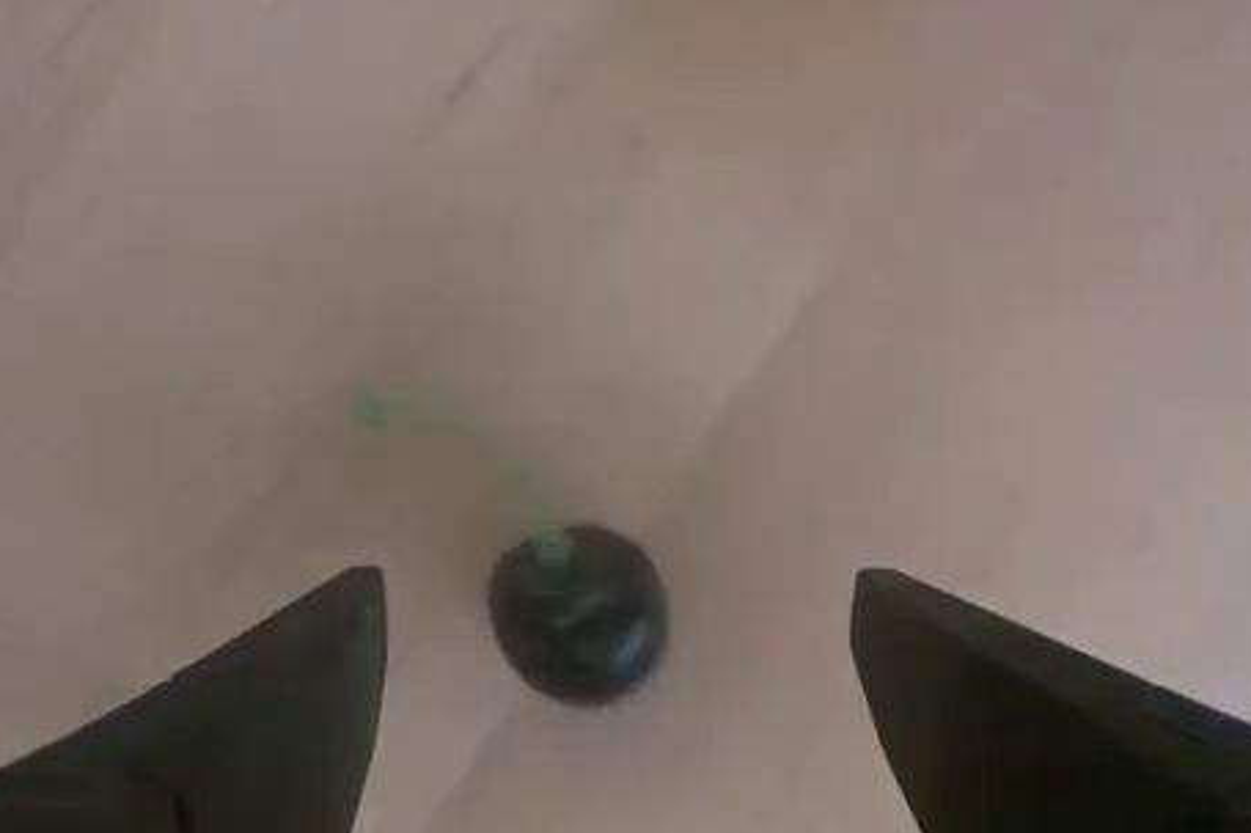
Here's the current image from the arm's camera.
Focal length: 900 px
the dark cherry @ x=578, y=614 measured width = 2.6 centimetres
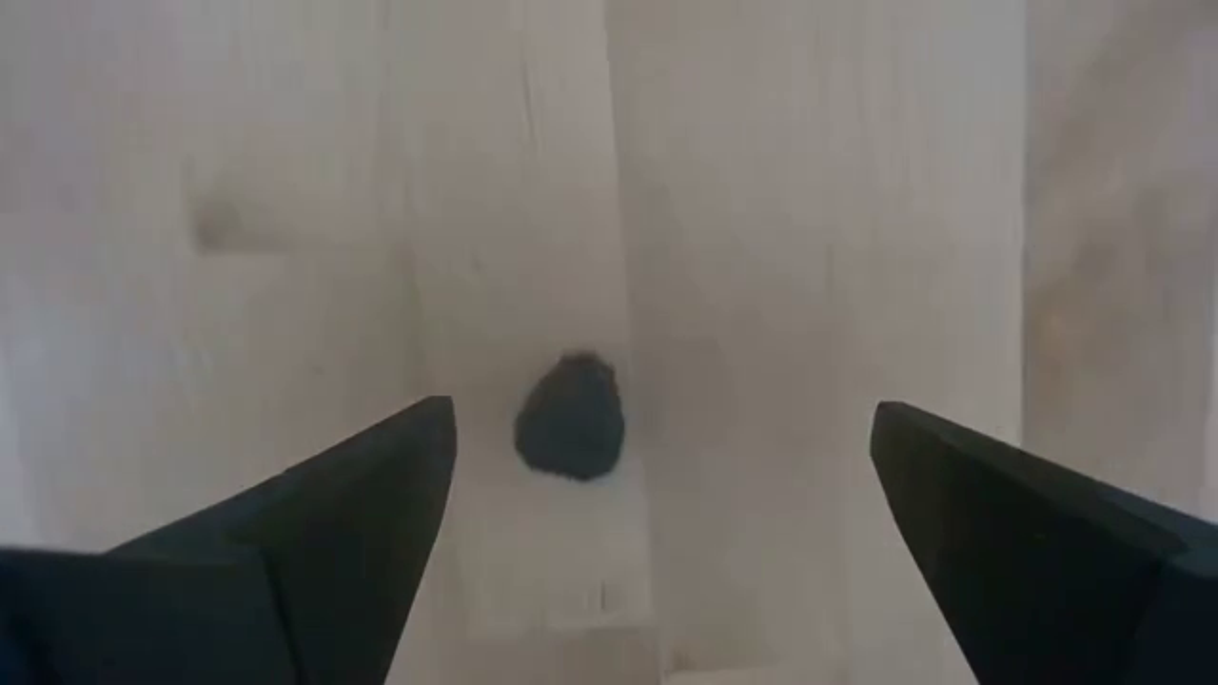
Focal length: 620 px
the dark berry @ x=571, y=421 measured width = 2.4 centimetres
